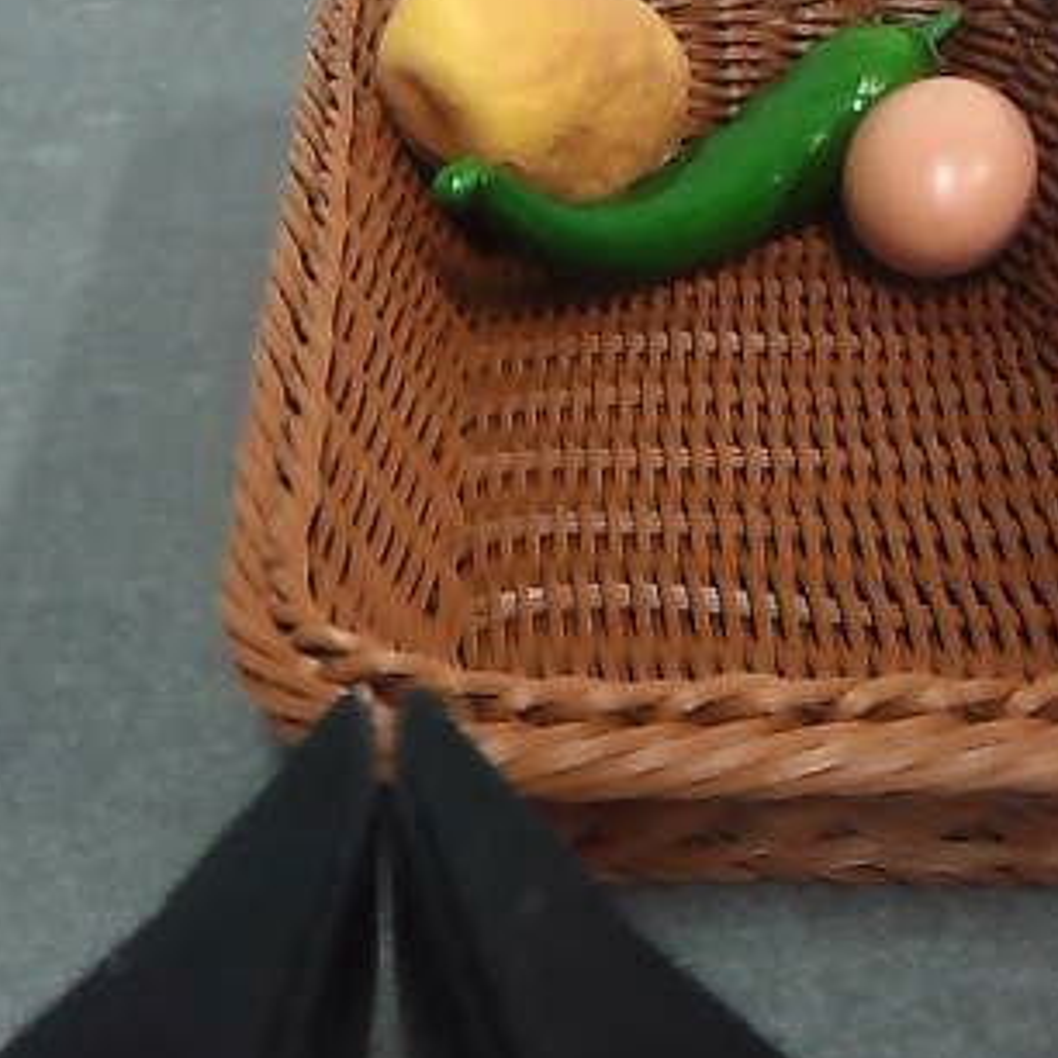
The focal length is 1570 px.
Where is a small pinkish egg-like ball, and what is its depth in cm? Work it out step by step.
Pixel: (935, 174)
Endpoints: (867, 252), (1014, 105)
Size in the image = √((1014 - 867)² + (252 - 105)²) = 208 px
Actual size ≈ 4.7 cm
Depth = focal length × actual size / size in the image = 1570 × 4.7 / 208 = 35.5 cm
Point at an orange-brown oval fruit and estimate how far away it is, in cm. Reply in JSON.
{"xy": [534, 67], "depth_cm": 34.8}
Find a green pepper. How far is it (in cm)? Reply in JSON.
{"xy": [707, 174], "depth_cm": 37.9}
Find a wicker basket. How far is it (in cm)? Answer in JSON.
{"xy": [814, 710], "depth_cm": 19.6}
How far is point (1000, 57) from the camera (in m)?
0.407
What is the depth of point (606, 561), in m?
0.301
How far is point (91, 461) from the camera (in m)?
0.348
